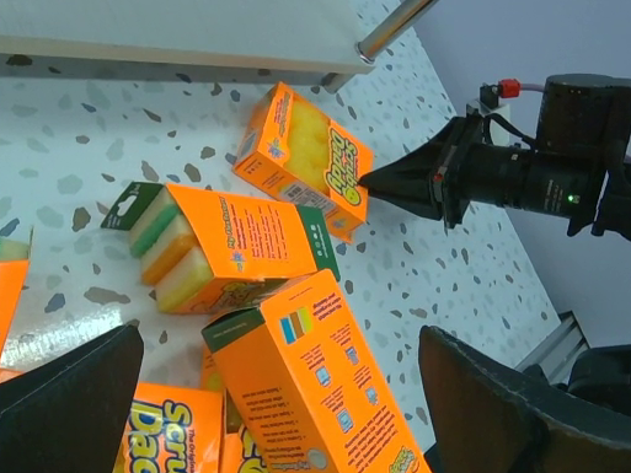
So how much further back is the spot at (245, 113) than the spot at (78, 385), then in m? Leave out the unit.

0.393

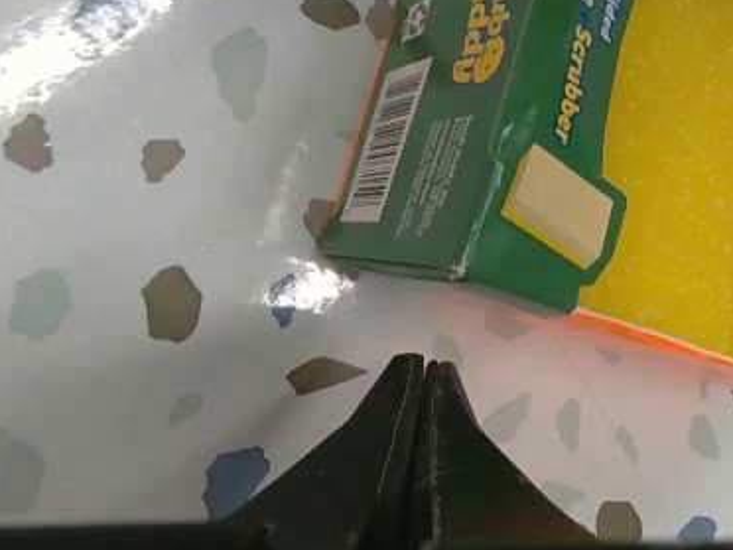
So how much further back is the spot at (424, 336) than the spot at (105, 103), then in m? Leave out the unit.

0.029

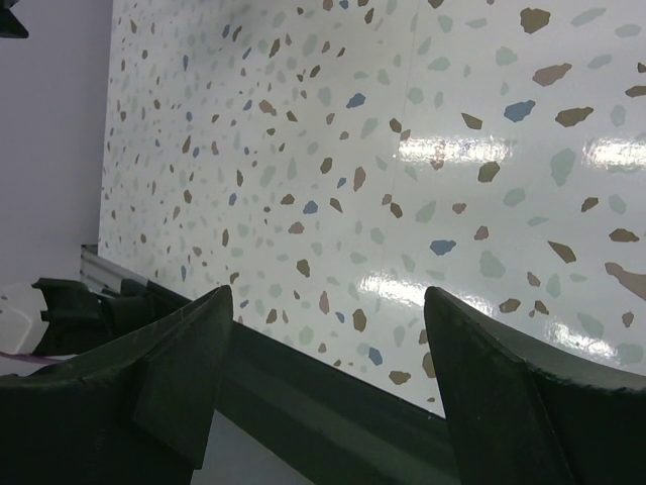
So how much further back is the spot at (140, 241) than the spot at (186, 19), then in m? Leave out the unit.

0.085

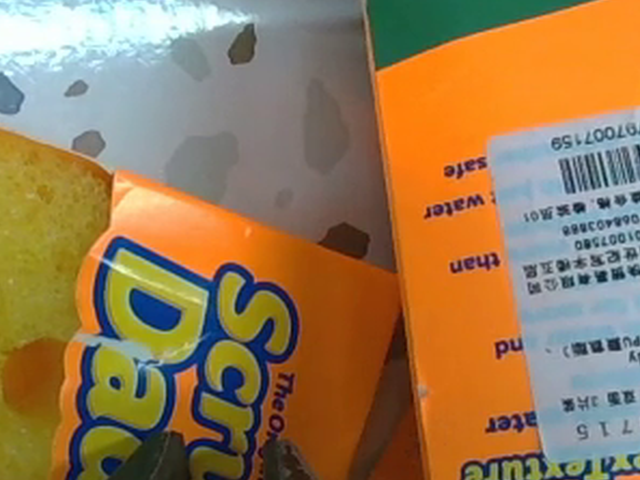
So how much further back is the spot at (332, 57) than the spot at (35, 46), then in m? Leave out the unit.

0.033

